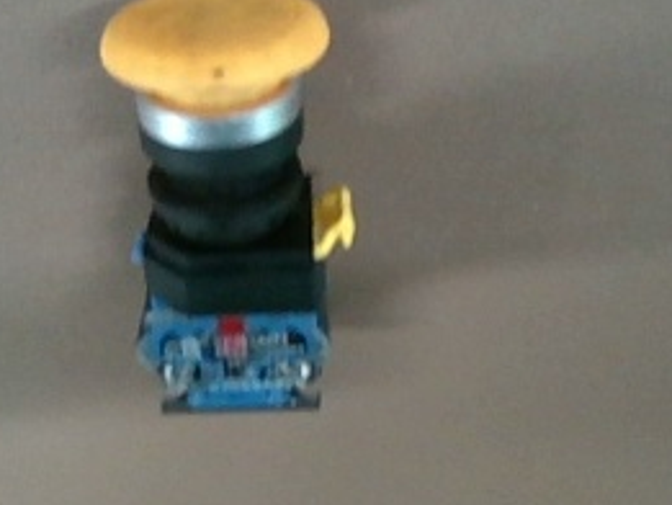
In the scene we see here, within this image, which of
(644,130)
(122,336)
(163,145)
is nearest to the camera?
(163,145)

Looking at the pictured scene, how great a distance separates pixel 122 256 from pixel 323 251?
50mm

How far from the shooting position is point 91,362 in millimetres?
224

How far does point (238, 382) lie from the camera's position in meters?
0.195

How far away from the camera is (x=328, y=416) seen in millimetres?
234

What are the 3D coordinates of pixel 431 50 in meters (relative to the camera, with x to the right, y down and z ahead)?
(0.018, -0.038, 0.189)

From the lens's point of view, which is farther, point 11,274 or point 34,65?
point 11,274

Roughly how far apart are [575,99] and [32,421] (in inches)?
5.56

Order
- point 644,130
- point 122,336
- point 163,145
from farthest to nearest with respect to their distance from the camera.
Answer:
point 122,336 → point 644,130 → point 163,145

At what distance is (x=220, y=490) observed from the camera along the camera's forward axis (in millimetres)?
246

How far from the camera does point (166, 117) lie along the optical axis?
0.535 feet

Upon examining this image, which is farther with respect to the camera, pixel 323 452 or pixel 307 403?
pixel 323 452

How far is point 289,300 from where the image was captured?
0.185m

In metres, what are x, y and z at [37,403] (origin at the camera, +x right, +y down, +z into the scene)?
(-0.070, 0.035, 0.229)

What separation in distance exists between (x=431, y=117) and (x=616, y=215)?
0.146 ft

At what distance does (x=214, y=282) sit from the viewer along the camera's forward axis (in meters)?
0.182

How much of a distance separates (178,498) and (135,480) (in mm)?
12

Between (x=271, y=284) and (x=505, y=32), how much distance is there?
0.064 metres

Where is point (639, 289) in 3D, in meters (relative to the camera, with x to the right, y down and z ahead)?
(0.064, 0.008, 0.219)

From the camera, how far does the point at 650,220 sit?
0.689 feet

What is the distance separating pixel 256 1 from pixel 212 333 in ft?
0.203

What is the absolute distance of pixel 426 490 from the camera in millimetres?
248
